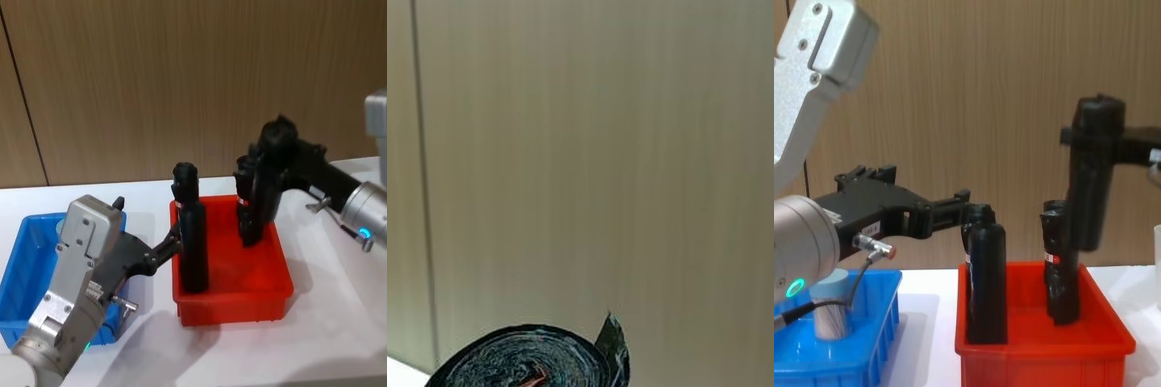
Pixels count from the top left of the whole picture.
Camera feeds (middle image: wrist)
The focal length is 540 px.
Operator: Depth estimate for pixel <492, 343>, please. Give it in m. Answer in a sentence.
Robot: Pixel <492, 343> lies at roughly 0.135 m from the camera.
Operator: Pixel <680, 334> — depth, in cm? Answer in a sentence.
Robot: Relative to the camera, pixel <680, 334> sits at a depth of 48.3 cm.
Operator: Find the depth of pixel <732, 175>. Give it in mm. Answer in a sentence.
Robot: The distance from the camera to pixel <732, 175> is 438 mm.
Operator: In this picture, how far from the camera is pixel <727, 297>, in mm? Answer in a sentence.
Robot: From the lens, pixel <727, 297> is about 456 mm away.
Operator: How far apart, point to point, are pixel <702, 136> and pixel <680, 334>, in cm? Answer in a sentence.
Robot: The estimated distance from pixel <680, 334> to pixel <702, 136> is 17.5 cm.
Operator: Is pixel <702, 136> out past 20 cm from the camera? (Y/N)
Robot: Y
